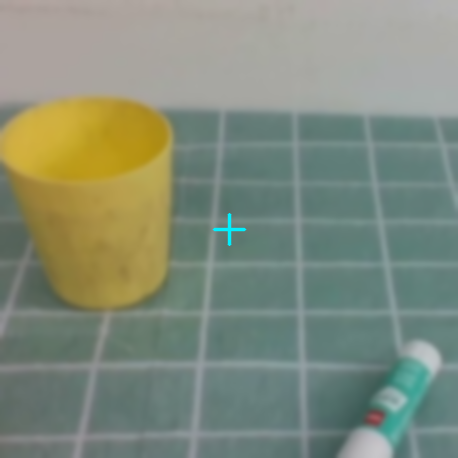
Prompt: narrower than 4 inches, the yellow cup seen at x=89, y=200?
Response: Yes.

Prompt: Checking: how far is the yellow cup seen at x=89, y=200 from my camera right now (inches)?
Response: About 16.3 inches.

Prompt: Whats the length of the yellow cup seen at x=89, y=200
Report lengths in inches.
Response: About 4.3 inches.

